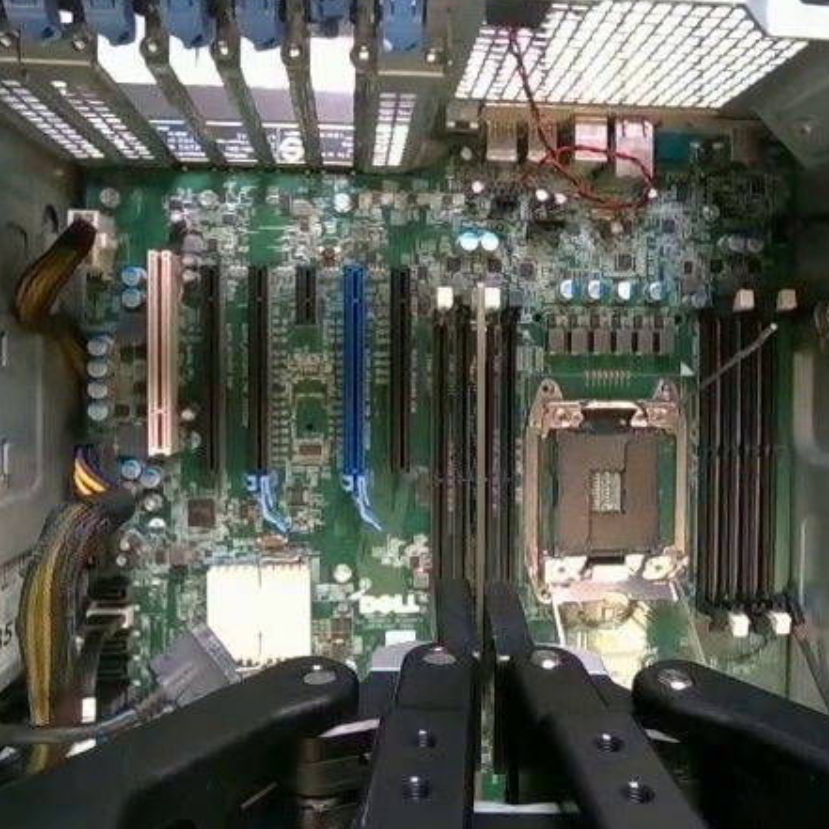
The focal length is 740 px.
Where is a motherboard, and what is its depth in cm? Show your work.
Position in the image: (369, 388)
Edges: (85, 409), (696, 404)
Apparent span = √((696 - 85)² + (409 - 404)²) = 611 px
True span ≈ 27.8 cm
Depth = focal length · true span / apparent span = 740 · 27.8 / 611 = 33.7 cm
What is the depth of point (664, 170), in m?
0.344
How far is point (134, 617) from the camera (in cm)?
32.8
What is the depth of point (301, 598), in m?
0.328
